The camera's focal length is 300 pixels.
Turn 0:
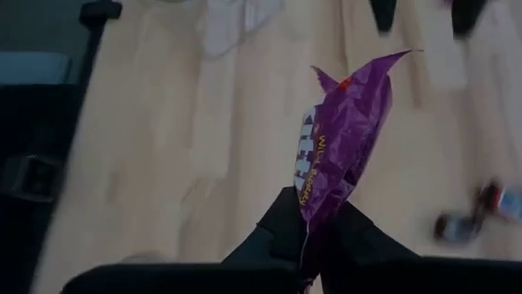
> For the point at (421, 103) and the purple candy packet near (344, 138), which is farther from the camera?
The point at (421, 103).
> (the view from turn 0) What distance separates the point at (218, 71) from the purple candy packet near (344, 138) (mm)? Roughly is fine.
324 millimeters.
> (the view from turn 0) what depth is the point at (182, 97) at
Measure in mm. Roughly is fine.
372 millimeters.
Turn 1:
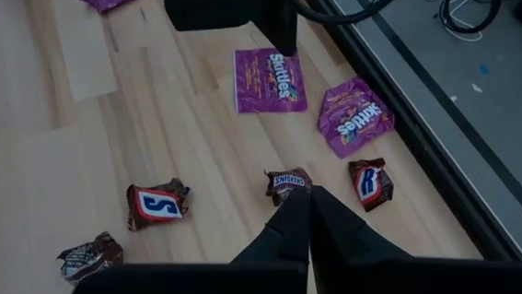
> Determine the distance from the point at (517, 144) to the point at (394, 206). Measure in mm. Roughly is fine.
1569 millimeters.
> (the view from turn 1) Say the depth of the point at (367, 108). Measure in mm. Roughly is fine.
308 millimeters.
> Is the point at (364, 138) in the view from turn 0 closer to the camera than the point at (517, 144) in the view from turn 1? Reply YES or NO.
YES.
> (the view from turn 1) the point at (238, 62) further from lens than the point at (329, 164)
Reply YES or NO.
YES.
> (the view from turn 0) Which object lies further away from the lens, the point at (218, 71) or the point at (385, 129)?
The point at (218, 71).
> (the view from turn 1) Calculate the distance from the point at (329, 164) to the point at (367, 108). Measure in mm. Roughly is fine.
75 millimeters.
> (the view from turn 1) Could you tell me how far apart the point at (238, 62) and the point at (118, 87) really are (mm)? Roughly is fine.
126 millimeters.
